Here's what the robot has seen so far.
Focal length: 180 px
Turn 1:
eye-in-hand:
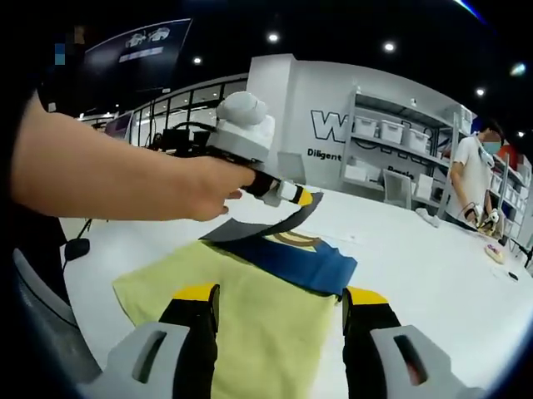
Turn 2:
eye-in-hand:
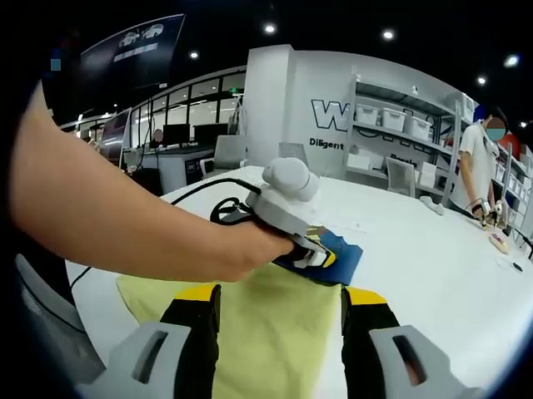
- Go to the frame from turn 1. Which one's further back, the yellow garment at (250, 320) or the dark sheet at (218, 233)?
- The dark sheet
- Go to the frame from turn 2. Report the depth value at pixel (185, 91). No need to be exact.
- About 132 in
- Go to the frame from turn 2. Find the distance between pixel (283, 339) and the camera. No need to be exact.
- About 7 in
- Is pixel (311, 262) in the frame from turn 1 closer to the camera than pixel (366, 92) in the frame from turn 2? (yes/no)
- Yes
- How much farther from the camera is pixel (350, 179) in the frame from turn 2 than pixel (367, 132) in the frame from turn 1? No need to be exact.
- 24 in
